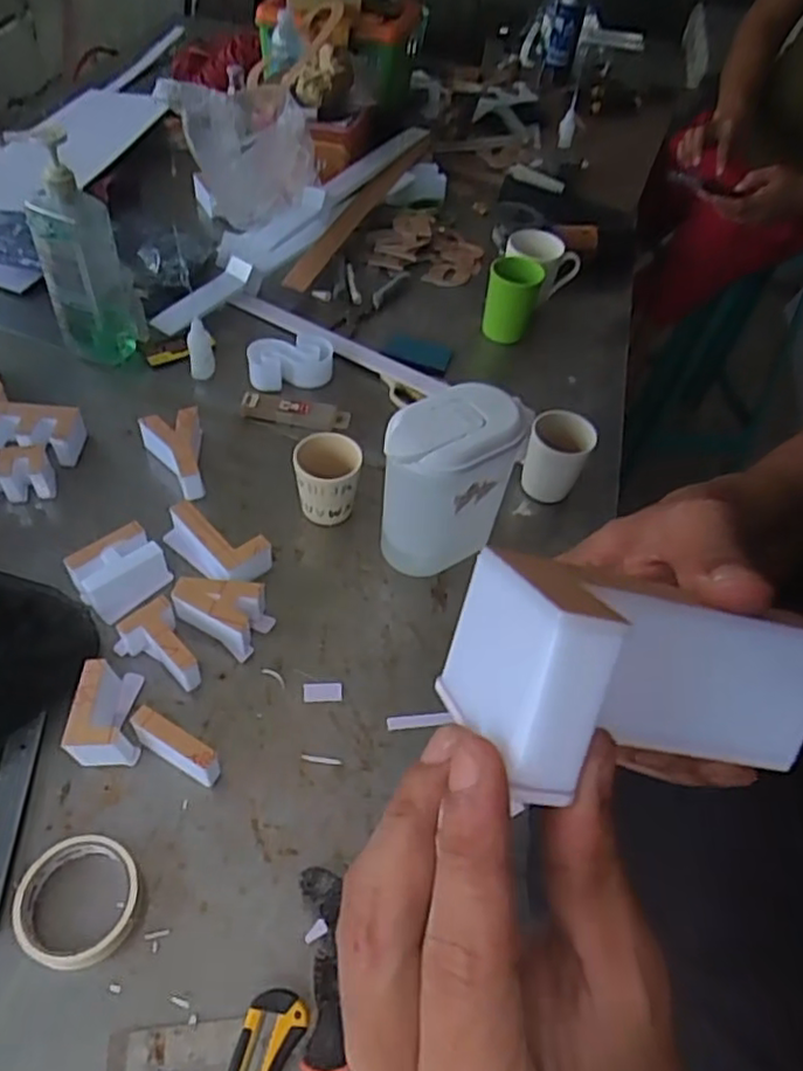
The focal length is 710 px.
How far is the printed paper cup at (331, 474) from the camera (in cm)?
80.3
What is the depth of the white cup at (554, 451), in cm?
83.8
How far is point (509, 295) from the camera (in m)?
1.008
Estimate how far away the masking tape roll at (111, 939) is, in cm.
55.0
